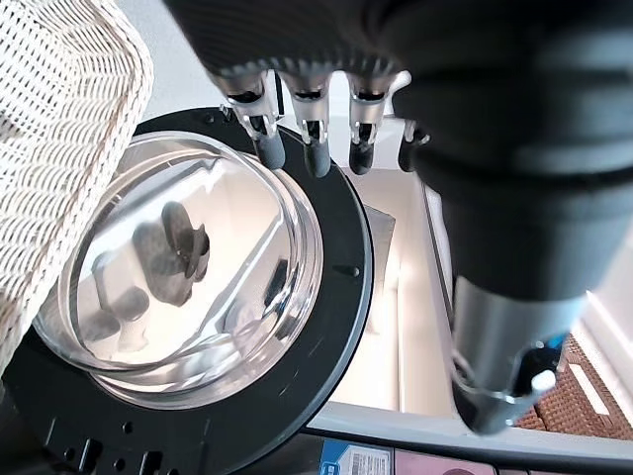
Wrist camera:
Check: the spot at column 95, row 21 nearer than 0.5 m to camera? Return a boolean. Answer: true
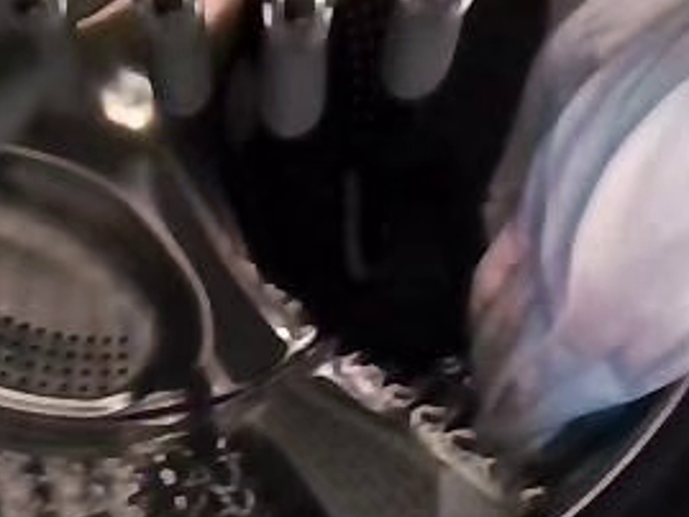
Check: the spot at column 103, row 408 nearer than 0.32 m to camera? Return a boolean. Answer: false
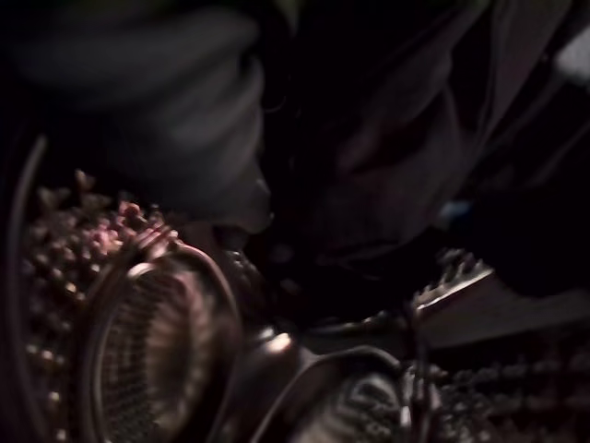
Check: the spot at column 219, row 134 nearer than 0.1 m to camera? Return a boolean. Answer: true
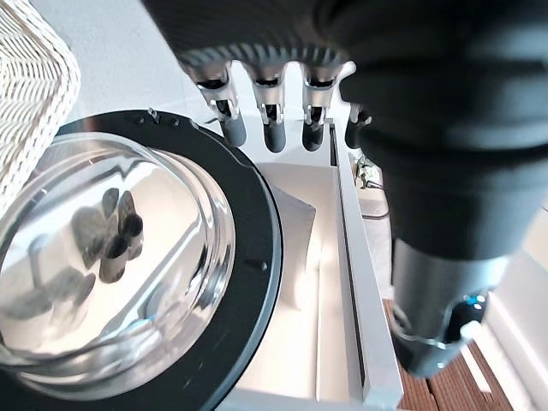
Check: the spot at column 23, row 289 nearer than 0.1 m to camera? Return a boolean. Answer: false
